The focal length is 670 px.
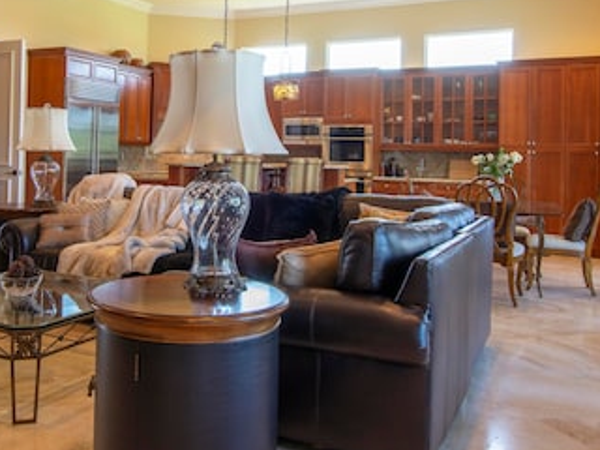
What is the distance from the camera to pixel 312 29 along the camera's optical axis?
31.2 ft

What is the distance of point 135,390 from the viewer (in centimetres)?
184

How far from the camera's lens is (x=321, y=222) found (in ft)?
14.5

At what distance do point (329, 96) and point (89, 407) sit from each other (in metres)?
6.72

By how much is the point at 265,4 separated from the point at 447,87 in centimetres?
291

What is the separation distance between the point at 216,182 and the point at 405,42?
24.6 feet

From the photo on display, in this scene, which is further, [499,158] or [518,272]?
[499,158]

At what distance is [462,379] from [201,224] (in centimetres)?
147

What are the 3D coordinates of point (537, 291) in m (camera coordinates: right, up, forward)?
(1.93, -0.53, 5.73)

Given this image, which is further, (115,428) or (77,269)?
(77,269)

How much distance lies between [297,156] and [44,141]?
15.0 ft

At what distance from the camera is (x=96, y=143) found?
7.92m

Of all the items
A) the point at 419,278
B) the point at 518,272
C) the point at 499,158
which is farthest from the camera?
the point at 499,158

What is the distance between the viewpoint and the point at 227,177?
6.96ft

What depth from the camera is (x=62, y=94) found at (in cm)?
722

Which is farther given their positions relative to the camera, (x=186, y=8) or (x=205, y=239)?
(x=186, y=8)

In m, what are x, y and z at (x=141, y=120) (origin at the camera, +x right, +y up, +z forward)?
(-2.16, 1.42, 8.88)

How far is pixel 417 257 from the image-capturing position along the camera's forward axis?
2512 millimetres

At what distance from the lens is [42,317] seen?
111 inches

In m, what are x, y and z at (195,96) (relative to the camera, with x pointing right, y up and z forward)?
(-0.34, 0.42, 2.12)

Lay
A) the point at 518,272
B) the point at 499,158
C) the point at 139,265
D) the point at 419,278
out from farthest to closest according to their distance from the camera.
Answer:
the point at 499,158 → the point at 518,272 → the point at 139,265 → the point at 419,278

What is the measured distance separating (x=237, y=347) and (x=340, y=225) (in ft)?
8.53

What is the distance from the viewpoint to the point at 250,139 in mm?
2056
